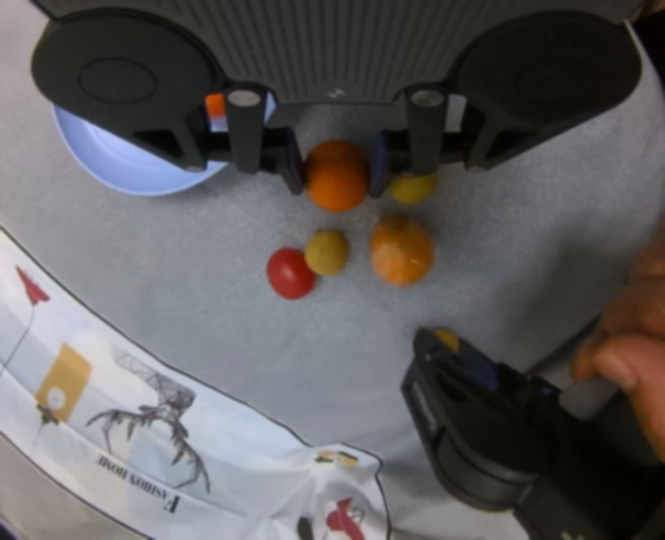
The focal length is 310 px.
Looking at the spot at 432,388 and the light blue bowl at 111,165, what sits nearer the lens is the spot at 432,388.
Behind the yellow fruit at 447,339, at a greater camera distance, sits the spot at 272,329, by 4.7 centimetres.
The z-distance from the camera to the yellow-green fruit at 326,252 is 18.5 centimetres.
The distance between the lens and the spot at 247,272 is 22.4 centimetres.
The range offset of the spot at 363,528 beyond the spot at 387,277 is 9.2 centimetres.
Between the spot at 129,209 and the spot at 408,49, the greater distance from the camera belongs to the spot at 129,209.
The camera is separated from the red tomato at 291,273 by 19.6 centimetres.
